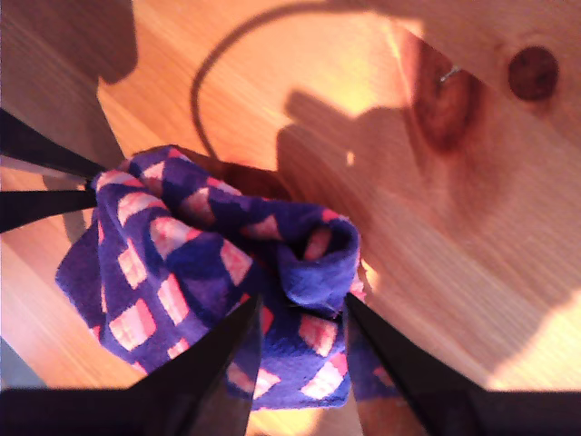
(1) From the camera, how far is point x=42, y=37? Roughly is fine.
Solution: I'd estimate 8 in.
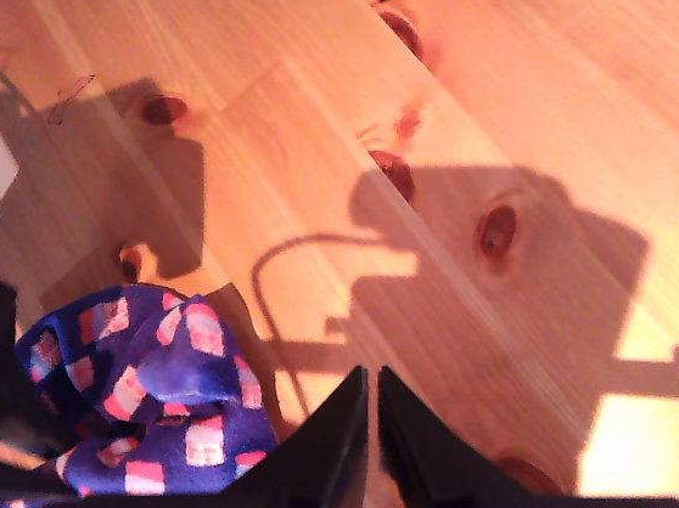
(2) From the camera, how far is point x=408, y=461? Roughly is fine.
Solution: I'd estimate 3 in.
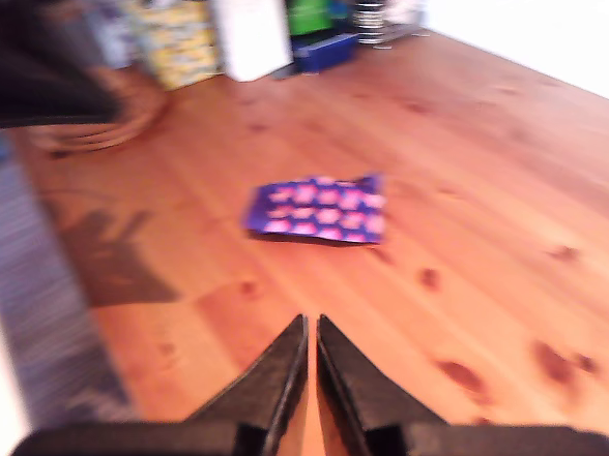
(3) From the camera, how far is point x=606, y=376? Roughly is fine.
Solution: I'd estimate 15 in.
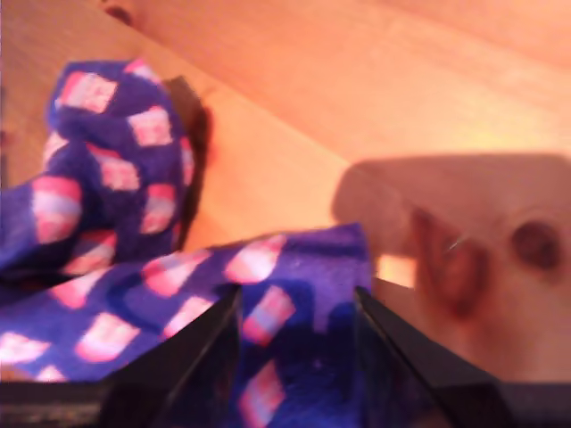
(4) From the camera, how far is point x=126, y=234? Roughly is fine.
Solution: I'd estimate 7 in.
